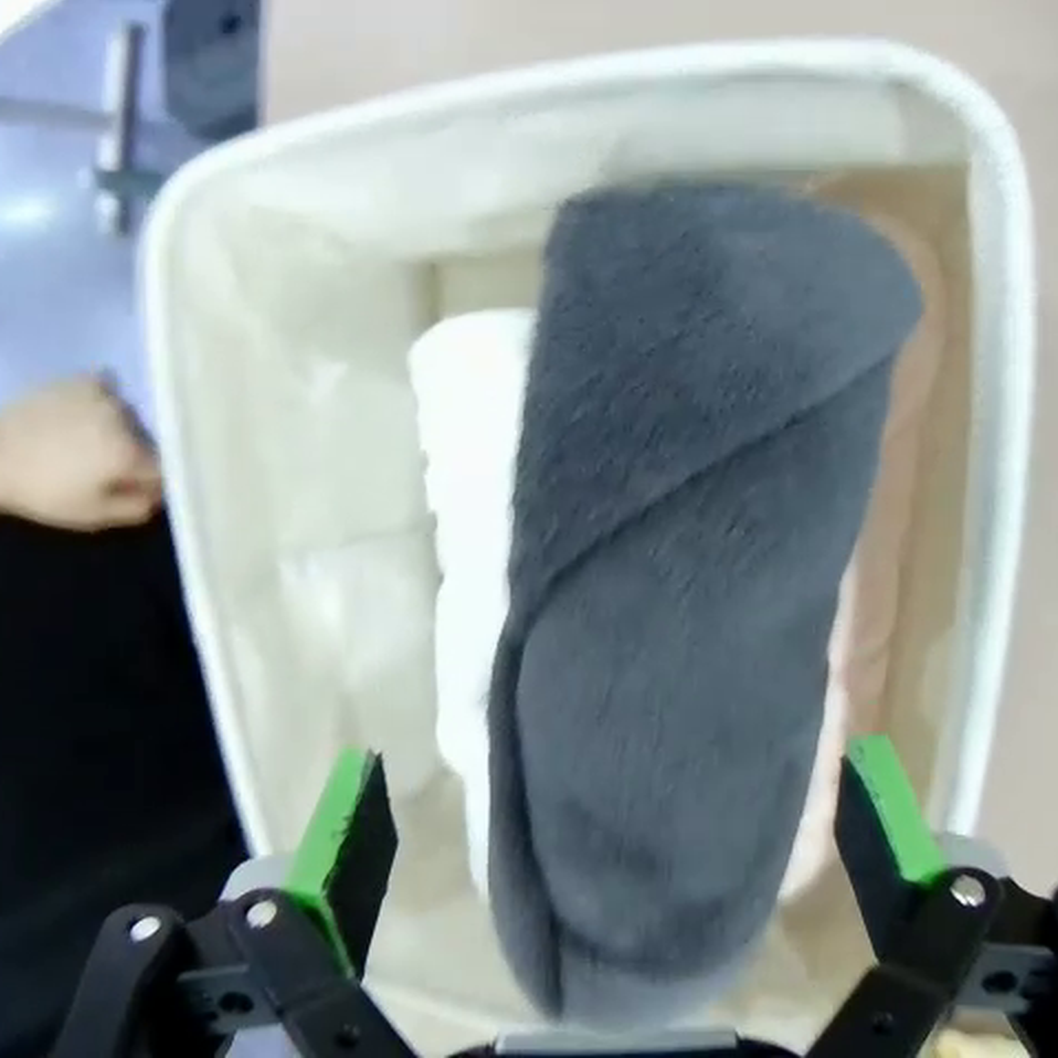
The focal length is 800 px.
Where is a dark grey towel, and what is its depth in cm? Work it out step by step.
Pixel: (703, 570)
Opposite edges: (509, 580), (832, 627)
Size in pixels = √((832 - 509)² + (627 - 580)²) = 326 px
Physical size ≈ 6.7 cm
Distance = focal length × physical size / size in pixels = 800 × 6.7 / 326 = 16.4 cm
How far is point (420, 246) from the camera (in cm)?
25.4
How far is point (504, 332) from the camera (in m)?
0.23
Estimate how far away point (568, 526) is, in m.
0.15
